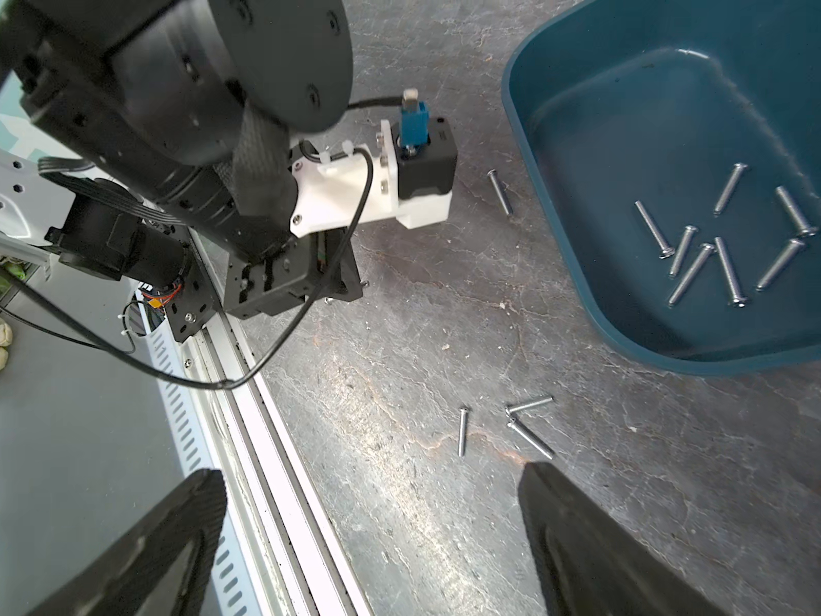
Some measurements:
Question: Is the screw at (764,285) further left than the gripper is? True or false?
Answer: False.

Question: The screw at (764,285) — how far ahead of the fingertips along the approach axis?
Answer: 13.1cm.

